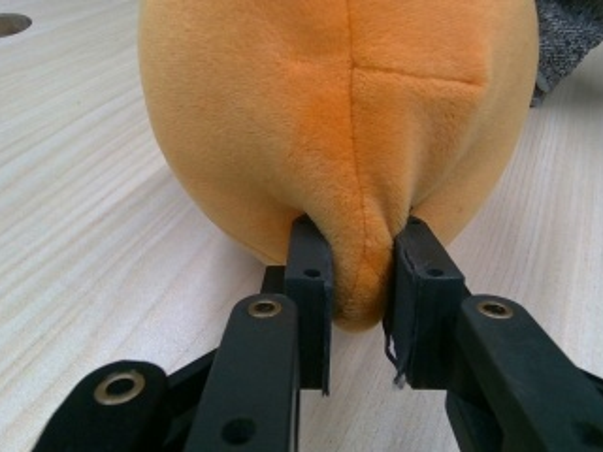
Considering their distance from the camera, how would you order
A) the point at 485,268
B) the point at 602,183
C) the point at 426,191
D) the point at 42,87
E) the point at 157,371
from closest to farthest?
the point at 157,371
the point at 426,191
the point at 485,268
the point at 602,183
the point at 42,87

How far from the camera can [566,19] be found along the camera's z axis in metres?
0.219

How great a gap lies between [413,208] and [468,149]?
18mm

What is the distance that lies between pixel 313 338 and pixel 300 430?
0.175ft

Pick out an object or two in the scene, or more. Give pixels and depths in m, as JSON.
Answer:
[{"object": "orange plush toy", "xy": [336, 121], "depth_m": 0.077}]

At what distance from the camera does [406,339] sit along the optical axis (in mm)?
81

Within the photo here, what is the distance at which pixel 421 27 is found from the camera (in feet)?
0.234

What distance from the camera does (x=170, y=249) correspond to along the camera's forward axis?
6.39 inches

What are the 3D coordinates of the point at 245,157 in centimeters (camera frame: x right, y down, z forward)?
(-1.1, -1.4, 8.6)

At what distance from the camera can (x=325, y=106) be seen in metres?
0.078

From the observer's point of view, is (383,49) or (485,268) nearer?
(383,49)

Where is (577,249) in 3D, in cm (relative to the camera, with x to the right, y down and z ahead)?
(11.6, 1.0, 16.5)

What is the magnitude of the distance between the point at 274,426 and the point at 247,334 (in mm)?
19

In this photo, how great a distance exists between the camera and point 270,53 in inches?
2.96

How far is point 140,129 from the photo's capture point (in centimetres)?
21.9

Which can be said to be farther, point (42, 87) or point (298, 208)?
point (42, 87)

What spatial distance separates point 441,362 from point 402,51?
0.059 meters

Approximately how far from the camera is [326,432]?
0.382 feet
